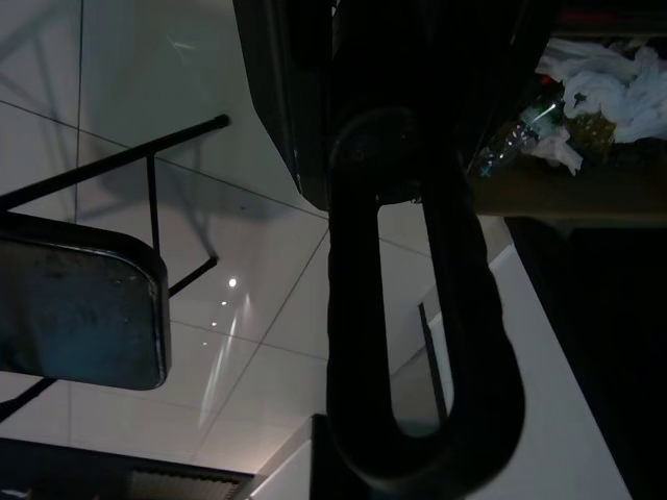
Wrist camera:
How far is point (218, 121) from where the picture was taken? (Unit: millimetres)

773 mm, roughly.

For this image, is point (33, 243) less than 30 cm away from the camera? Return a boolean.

false

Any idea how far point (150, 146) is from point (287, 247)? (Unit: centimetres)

Straight line: 41.5 cm.

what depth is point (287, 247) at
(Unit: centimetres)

Around 100.5 cm.

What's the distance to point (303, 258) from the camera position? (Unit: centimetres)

Roughly 103.1 cm from the viewpoint.

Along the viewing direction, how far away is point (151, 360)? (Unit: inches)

Approximately 26.9 in.

